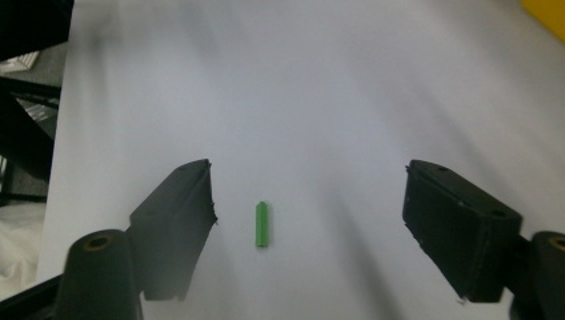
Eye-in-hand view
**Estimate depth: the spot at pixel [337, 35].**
9 inches

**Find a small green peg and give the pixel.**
[261, 224]

